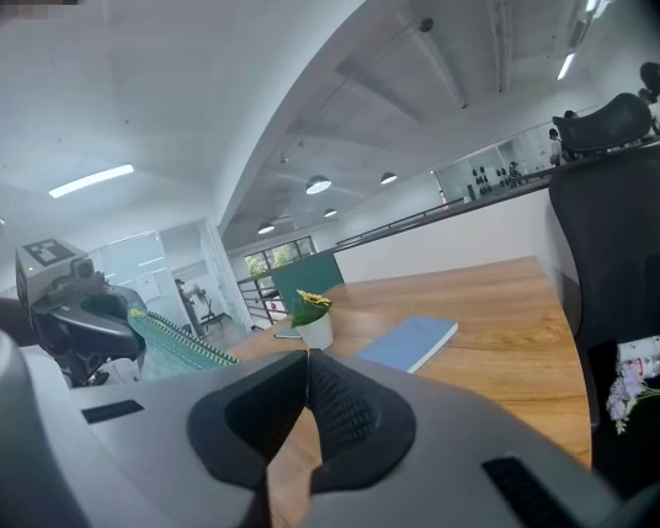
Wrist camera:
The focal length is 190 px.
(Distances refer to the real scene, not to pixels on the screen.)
far object the point at <334, 160> vs the point at <331, 88>: the point at <334, 160>
line length the point at <334, 160> to the point at <331, 88>: 1.93 m
estimated 3D distance, the point at <470, 287> to the point at <137, 228>: 4.00 m
real distance the point at <339, 312> to the point at <377, 161>: 5.27 m
